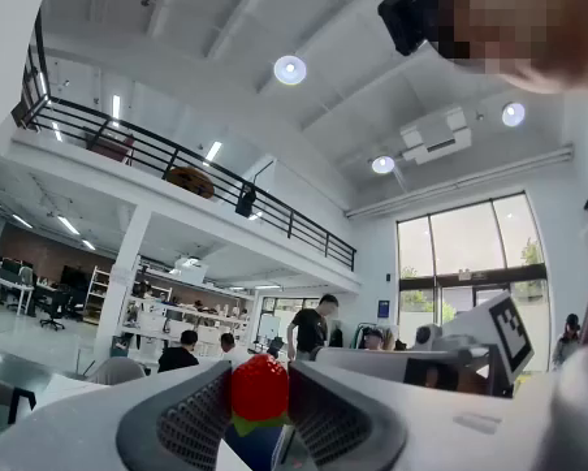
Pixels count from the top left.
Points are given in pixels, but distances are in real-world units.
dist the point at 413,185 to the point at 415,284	9.1 ft.
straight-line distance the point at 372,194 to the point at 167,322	21.3 ft.
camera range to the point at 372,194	20.9 ft.
